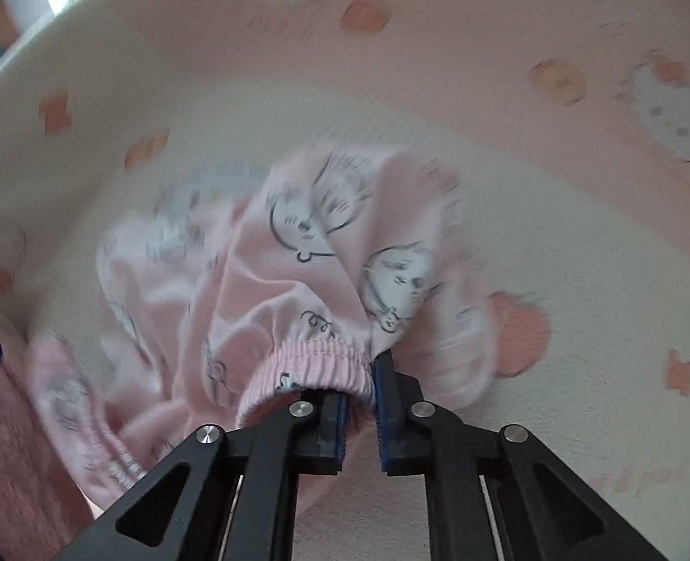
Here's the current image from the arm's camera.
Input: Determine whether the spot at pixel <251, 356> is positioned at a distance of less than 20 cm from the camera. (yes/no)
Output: yes
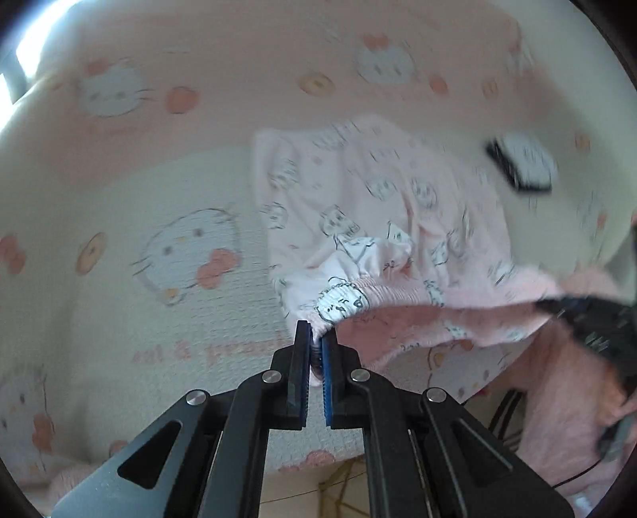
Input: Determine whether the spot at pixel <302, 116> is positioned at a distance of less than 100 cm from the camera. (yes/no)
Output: yes
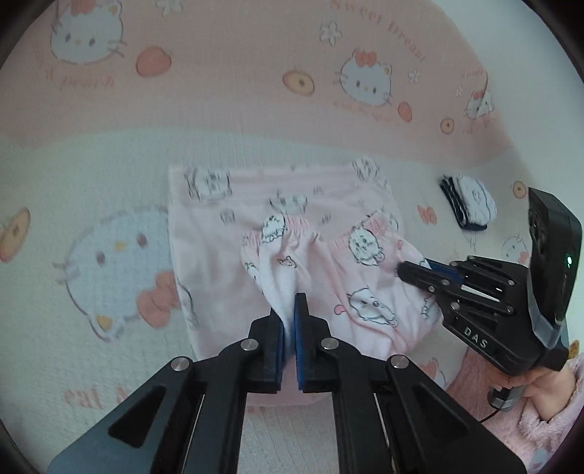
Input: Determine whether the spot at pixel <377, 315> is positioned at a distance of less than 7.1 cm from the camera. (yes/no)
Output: no
